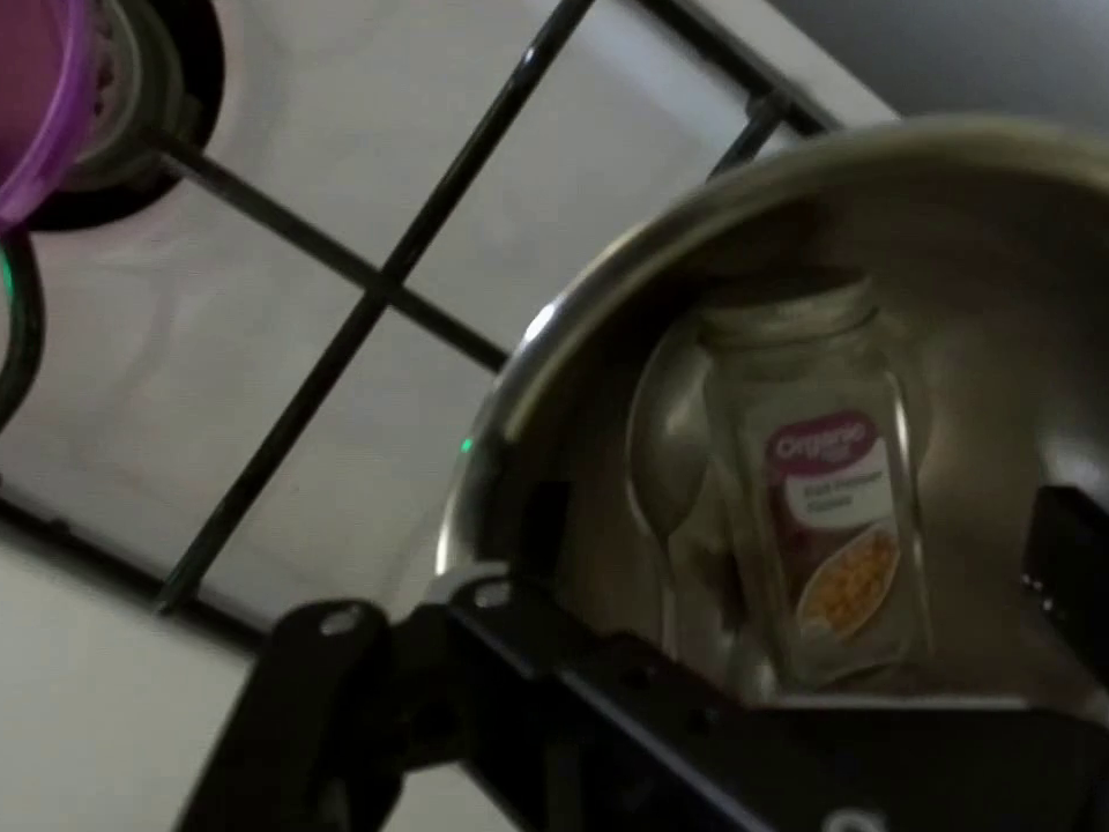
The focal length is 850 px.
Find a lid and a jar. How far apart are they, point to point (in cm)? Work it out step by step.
Lid: pixel (813, 302), depth ≈ 16.6 cm
Jar: pixel (803, 400), depth ≈ 17.3 cm
Gap in the image plane ≈ 1.9 cm
Depth gap = 17.3 − 16.6 = 0.7 cm
Total distance = √(gap in the image plane² + depth gap²) = √(1.9² + 0.7²) = 2.0 cm
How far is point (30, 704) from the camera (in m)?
0.24
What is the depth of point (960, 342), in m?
0.18
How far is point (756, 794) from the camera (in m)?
0.07
